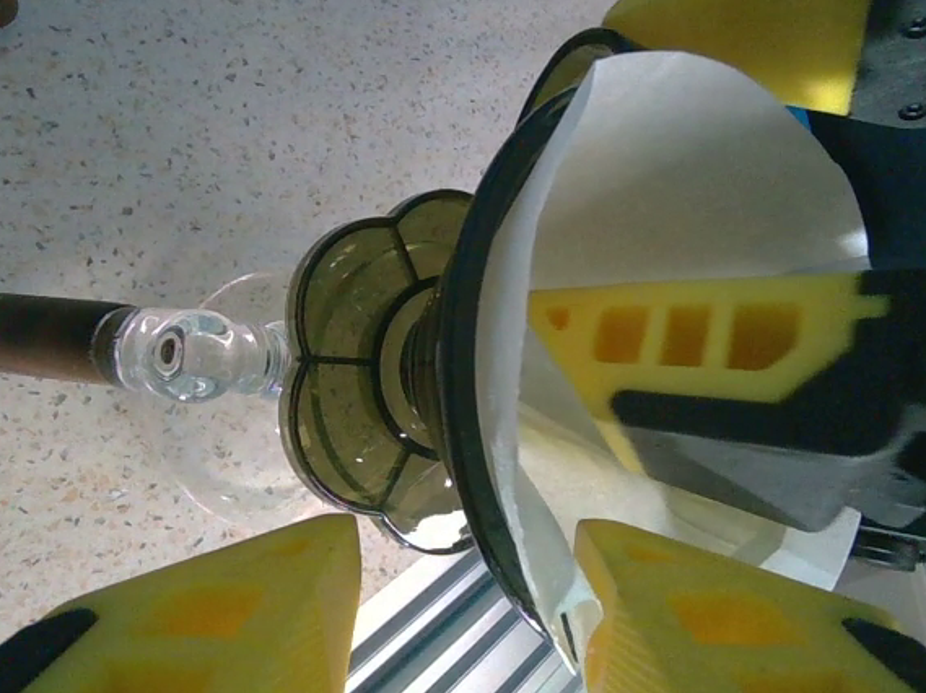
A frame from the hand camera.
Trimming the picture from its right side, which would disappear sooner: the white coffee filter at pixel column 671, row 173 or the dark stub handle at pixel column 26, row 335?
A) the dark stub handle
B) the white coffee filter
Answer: B
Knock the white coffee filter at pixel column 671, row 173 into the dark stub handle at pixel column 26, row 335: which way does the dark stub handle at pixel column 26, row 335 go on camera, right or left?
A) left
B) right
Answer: A
